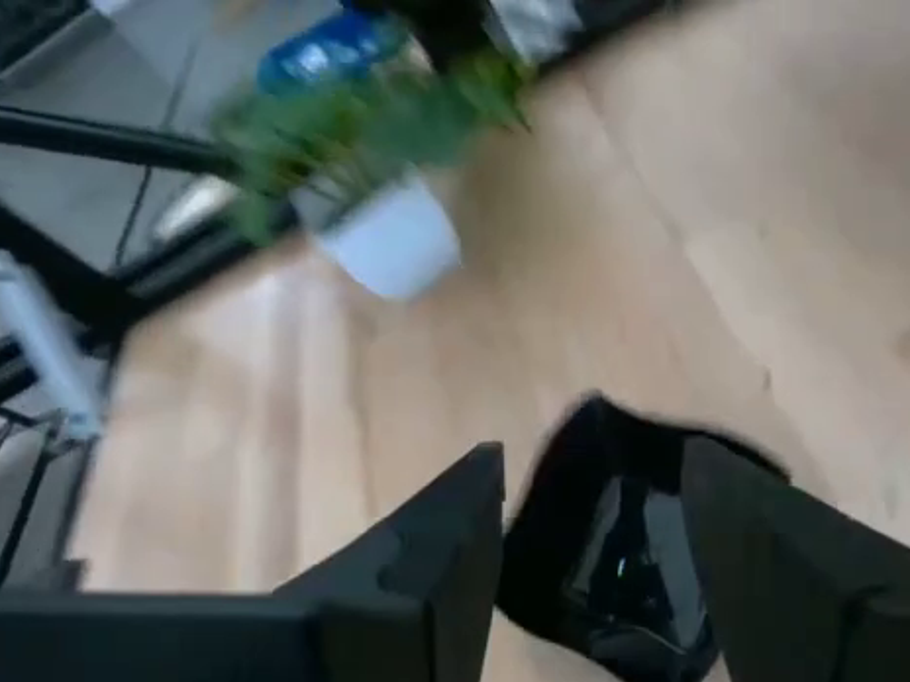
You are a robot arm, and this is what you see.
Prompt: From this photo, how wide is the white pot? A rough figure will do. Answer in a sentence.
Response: The width across the white pot works out to 0.06 metres.

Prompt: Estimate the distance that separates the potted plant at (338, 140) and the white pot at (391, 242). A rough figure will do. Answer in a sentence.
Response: The 3D distance between the potted plant at (338, 140) and the white pot at (391, 242) comes to 0.06 metres.

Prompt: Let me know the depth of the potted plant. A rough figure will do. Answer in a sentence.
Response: The estimated depth of the potted plant from the camera is 0.31 metres.

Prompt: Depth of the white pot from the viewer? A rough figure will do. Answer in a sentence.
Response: The depth at the white pot is 0.35 metres.

